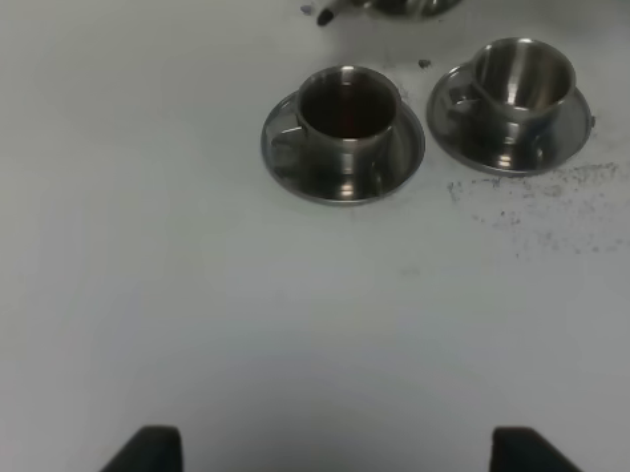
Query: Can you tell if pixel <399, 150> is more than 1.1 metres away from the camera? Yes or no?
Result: no
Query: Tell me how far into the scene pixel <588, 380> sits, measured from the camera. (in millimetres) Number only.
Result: 386
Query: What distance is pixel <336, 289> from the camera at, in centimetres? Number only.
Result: 42.3
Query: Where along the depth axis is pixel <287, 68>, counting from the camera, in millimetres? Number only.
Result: 517
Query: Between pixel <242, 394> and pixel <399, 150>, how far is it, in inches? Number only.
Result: 6.5
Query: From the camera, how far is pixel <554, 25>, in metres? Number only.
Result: 0.535
